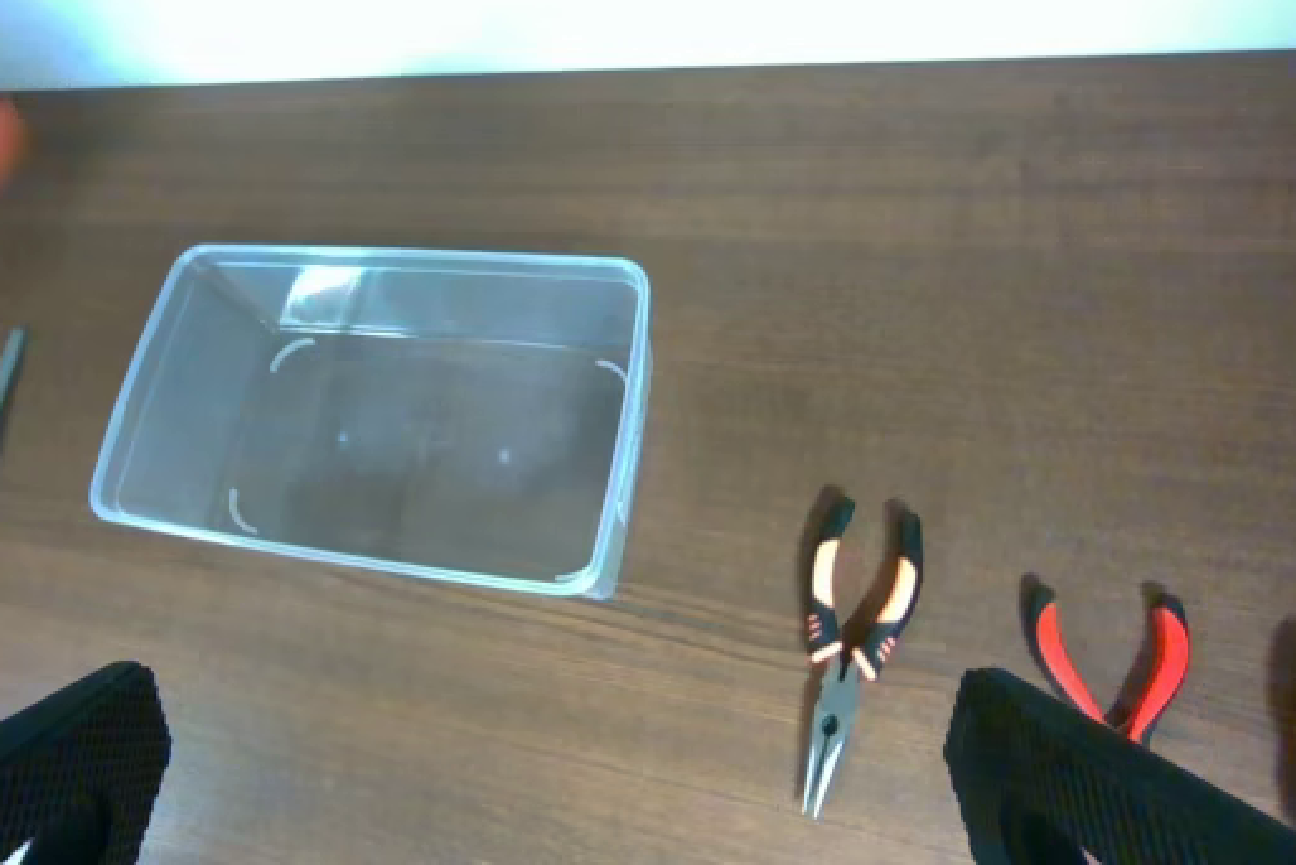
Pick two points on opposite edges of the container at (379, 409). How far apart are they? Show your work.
Actual size ≈ 20.5 cm
Edge pixels: (352, 565), (395, 250)
Size in pixels = √((395 − 352)² + (565 − 250)²) = 318 px
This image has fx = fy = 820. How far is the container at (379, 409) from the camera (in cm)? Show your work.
Depth = focal length × actual size / size in pixels = 820 × 20.5 / 318 = 52.9 cm
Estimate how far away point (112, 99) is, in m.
0.776
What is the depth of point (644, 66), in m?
0.629
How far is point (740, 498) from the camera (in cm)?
48.8
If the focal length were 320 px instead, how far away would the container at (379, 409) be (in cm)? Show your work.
Depth = focal length × actual size / size in pixels = 320 × 20.5 / 318 = 20.6 cm
